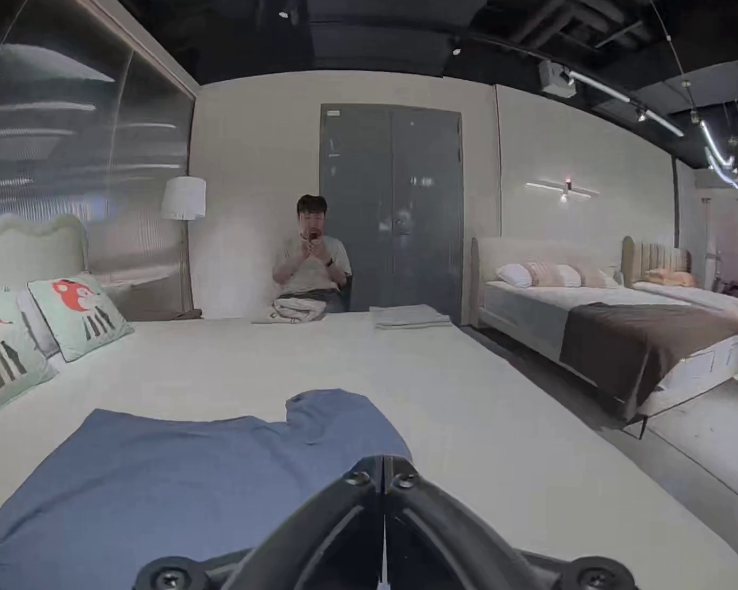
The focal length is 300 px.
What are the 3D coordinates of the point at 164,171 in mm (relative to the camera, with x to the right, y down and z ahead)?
(-1860, -1155, 2247)

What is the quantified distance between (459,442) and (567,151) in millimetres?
3905

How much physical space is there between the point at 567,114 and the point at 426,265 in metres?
2.743

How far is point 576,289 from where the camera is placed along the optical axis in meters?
2.342

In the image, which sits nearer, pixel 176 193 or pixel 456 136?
pixel 176 193

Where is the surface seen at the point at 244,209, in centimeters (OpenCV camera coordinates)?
(-121.6, -84.6, 278.5)

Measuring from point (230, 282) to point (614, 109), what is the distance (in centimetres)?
522.6

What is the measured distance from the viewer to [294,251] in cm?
192.6

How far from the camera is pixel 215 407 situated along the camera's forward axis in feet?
1.754

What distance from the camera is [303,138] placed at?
2.745 meters

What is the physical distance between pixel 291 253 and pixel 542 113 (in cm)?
329.9

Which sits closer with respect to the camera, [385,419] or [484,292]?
[385,419]

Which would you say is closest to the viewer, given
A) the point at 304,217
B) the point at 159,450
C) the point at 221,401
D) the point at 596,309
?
the point at 159,450

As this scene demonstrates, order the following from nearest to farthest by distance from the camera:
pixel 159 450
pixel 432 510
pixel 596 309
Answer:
pixel 432 510 < pixel 159 450 < pixel 596 309

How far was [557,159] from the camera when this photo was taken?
2.934m

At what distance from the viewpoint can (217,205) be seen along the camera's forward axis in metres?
2.752

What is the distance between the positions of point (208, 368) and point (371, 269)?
233.8cm

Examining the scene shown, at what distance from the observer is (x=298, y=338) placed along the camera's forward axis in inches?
39.75

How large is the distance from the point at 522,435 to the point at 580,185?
12.489 feet

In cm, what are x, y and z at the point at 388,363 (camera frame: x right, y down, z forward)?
(4.8, 17.4, 76.2)

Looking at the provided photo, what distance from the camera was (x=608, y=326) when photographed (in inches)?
47.86

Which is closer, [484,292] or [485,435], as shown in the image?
[485,435]

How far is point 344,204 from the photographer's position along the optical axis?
2.879 meters
